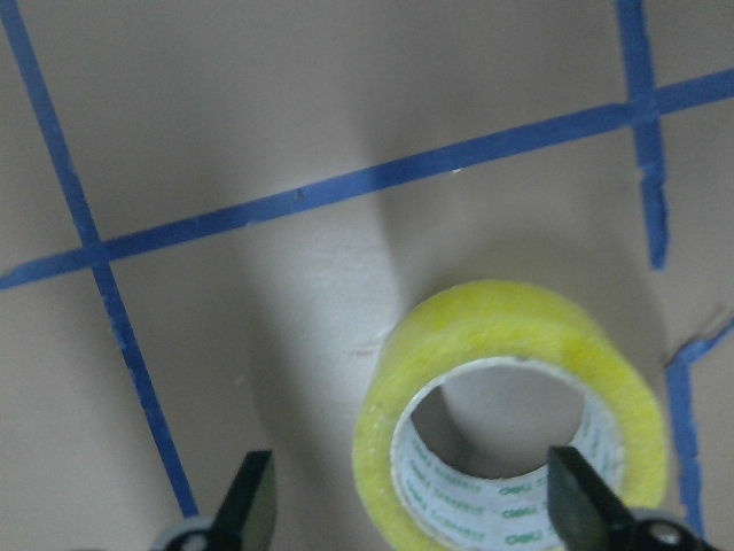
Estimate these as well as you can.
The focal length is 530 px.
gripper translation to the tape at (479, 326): right 0.024 m, up 0.040 m, forward 0.018 m
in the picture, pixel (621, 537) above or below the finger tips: below
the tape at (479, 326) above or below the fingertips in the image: above
